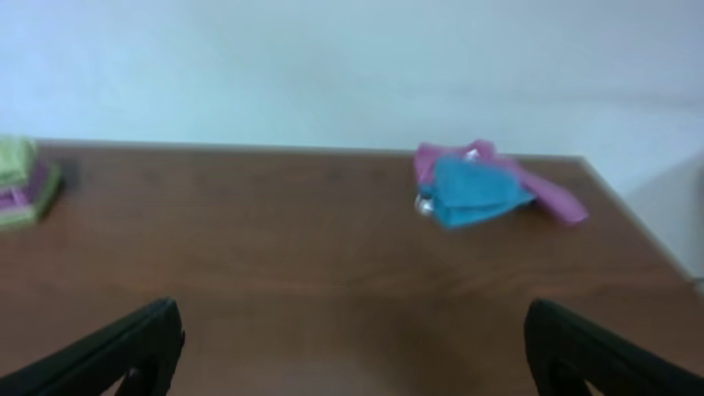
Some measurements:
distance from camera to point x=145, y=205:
0.598 m.
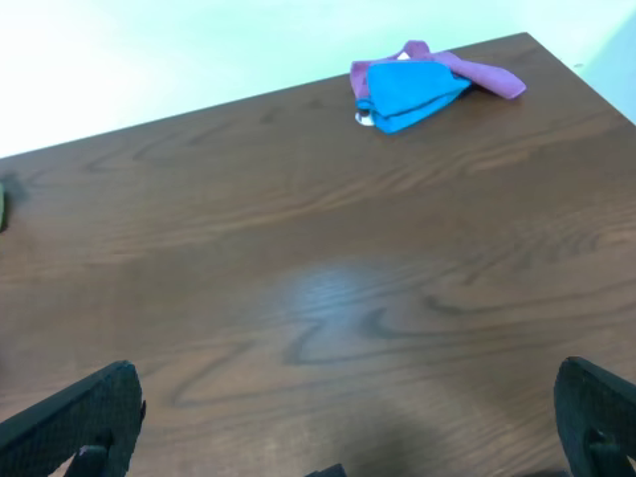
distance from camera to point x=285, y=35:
0.796 m.
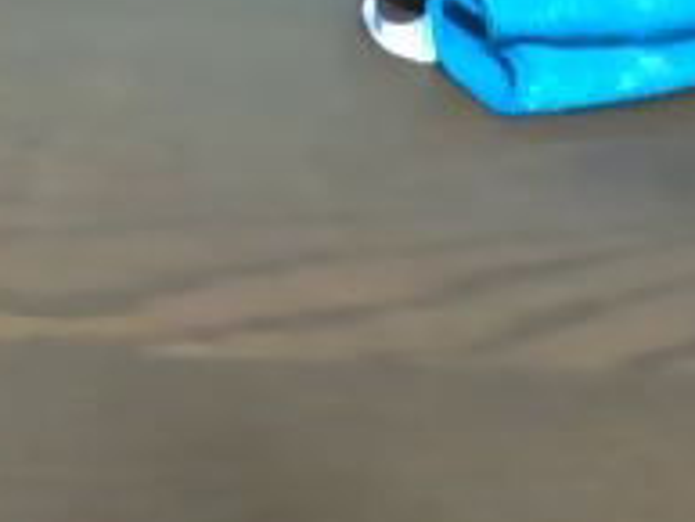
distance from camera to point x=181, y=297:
0.340 m.
